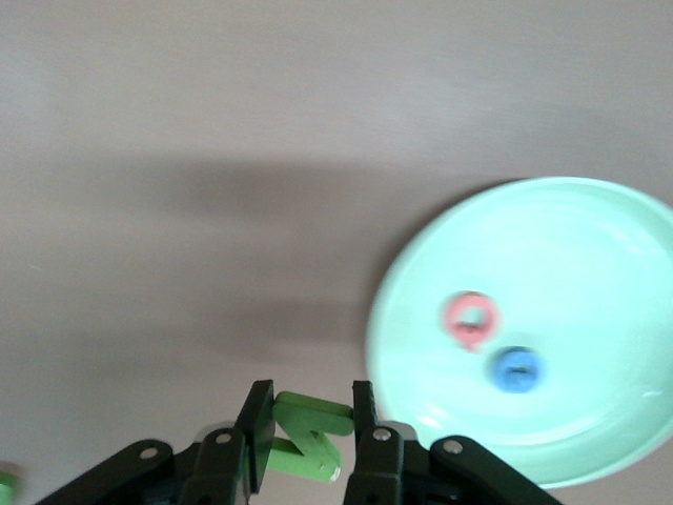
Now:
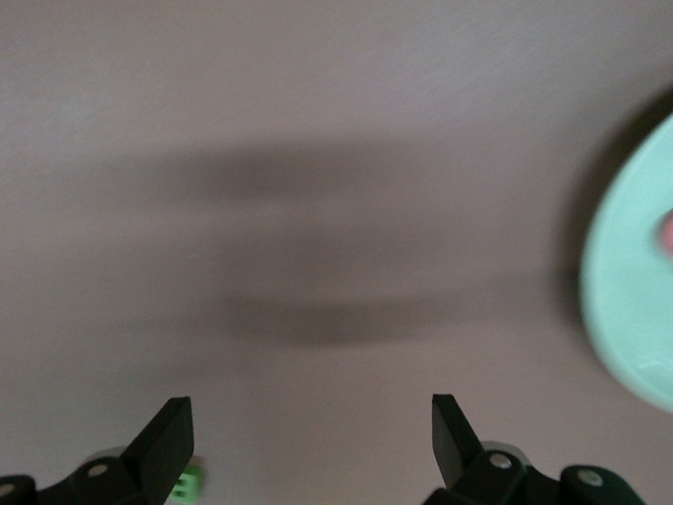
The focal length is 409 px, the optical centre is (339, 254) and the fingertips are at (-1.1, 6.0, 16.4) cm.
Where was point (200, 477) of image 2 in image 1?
[15, 485]
